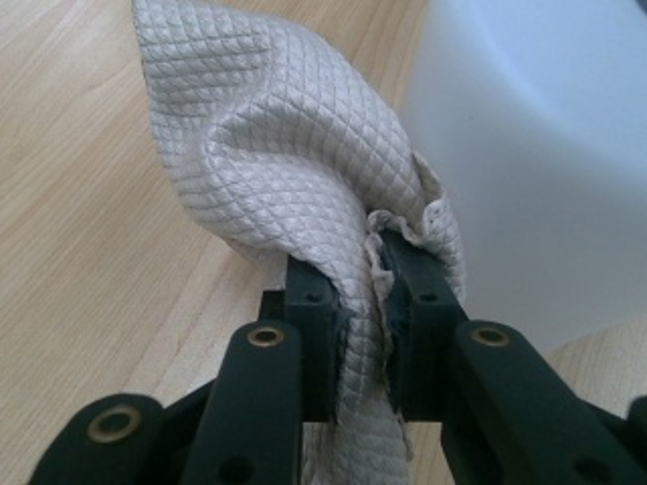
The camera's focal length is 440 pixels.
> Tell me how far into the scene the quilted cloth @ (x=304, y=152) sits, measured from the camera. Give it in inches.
3.7
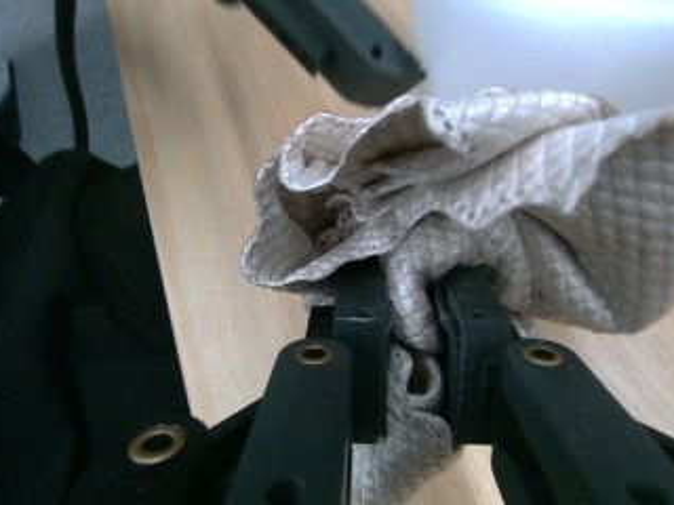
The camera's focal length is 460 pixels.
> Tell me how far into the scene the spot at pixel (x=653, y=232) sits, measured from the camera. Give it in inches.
2.9
